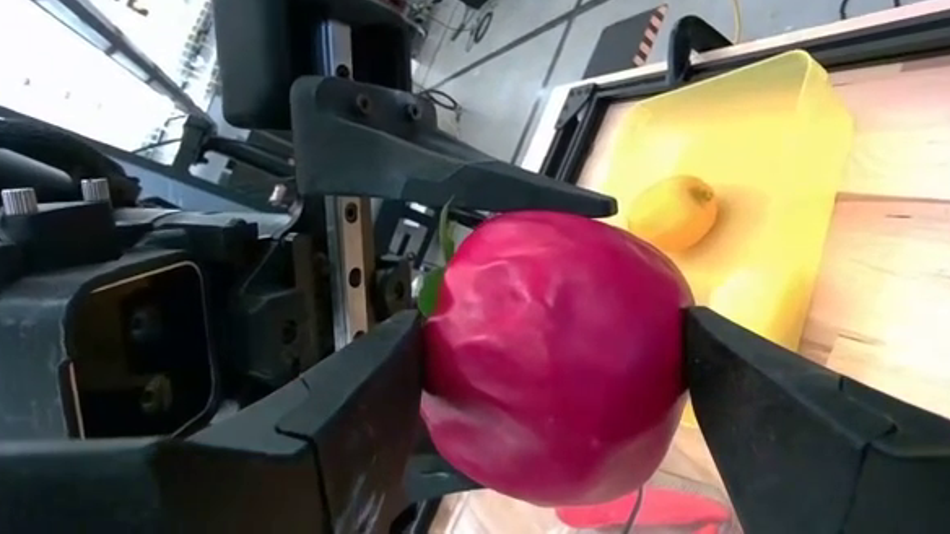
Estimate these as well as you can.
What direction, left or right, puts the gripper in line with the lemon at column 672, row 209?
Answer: right
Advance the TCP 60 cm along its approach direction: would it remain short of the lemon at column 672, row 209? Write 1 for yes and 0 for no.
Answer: 0
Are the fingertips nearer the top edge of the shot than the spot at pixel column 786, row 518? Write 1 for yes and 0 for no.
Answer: 1
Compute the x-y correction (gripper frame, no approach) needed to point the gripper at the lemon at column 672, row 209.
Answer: right: 12.5 cm, down: 6.7 cm
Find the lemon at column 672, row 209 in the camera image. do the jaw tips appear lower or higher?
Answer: lower
